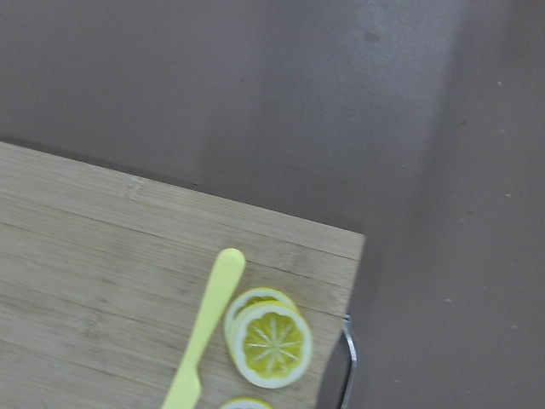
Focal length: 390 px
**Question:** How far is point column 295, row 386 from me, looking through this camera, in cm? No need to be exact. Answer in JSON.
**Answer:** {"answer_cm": 30}

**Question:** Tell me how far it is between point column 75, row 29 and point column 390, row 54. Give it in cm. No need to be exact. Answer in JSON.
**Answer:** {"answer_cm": 27}

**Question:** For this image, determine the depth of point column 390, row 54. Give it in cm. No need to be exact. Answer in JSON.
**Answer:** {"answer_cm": 33}

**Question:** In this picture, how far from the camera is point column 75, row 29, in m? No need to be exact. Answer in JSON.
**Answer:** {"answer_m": 0.34}

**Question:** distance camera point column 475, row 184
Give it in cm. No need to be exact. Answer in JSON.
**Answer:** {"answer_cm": 32}

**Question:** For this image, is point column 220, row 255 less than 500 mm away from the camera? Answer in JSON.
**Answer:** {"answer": true}

